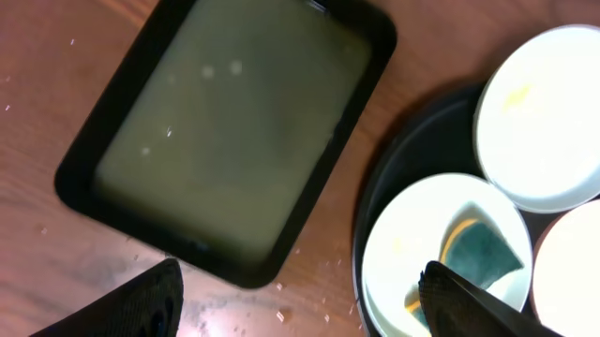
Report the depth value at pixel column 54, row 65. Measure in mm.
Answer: 259
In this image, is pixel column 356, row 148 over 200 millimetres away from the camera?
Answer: Yep.
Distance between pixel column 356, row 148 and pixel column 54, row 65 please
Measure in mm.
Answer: 280
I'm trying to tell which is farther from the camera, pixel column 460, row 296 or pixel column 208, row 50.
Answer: pixel column 208, row 50
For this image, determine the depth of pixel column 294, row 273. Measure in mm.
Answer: 294
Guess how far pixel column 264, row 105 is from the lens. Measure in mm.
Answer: 288
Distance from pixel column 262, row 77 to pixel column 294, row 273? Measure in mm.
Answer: 191
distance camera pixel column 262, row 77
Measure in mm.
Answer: 288
